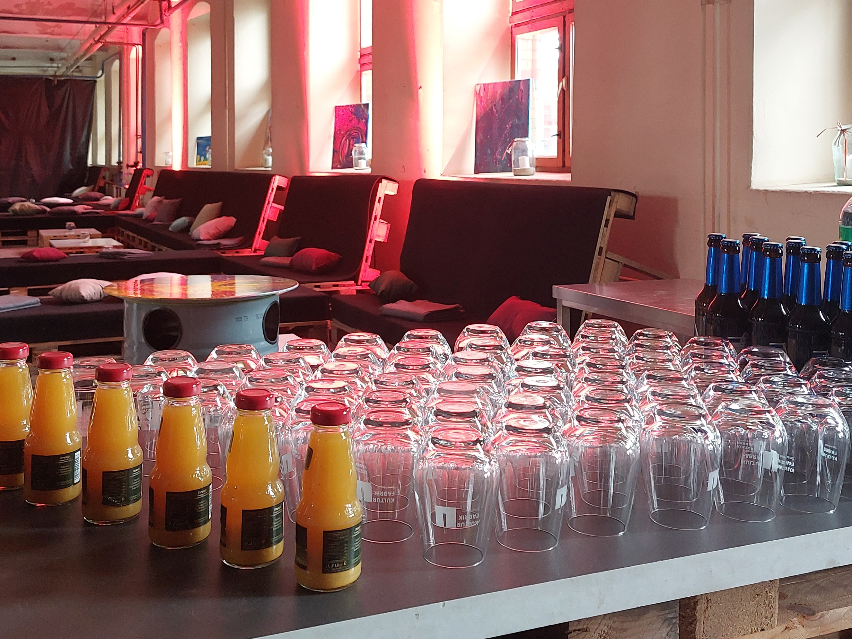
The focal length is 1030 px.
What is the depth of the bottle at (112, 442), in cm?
104.1
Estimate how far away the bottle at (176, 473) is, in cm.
102.1
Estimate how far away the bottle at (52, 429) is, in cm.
108.8
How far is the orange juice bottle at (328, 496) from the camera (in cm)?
90.3
